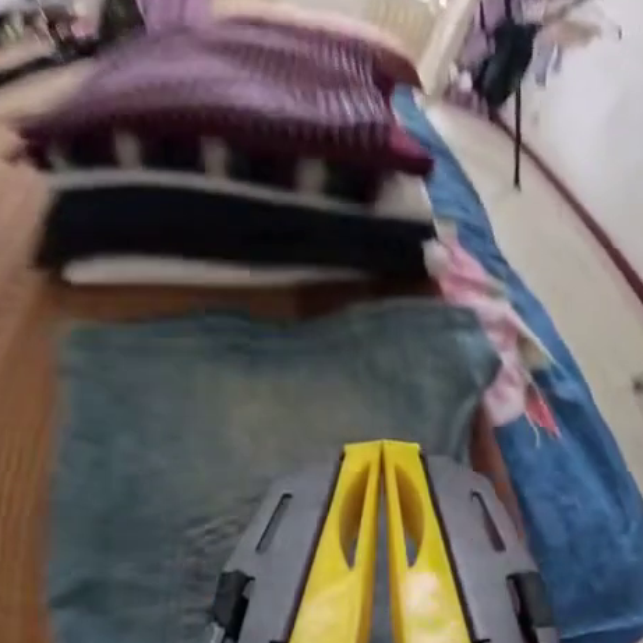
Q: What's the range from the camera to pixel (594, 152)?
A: The camera is 129.9 inches from pixel (594, 152).
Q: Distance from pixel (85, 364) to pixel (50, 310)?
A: About 5.0 inches apart.
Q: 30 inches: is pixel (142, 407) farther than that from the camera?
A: no
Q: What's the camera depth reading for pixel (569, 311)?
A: 96.3 inches or so.
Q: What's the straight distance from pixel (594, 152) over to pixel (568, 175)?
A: The distance is about 17.7 inches.
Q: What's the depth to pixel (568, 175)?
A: Estimated at 146.6 inches.
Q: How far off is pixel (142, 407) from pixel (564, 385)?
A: Around 23.1 inches, point to point.
